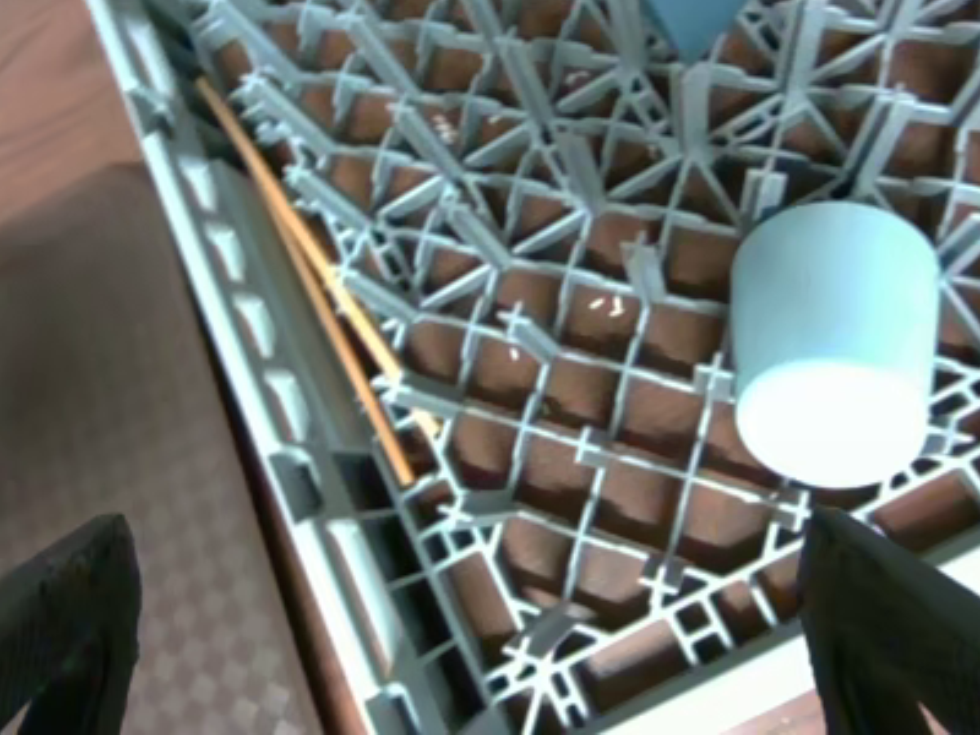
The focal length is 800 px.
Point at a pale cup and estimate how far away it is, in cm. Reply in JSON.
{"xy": [831, 331], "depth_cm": 25.3}
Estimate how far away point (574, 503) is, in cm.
36.3
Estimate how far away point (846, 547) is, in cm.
9.2
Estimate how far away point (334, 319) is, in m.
0.40
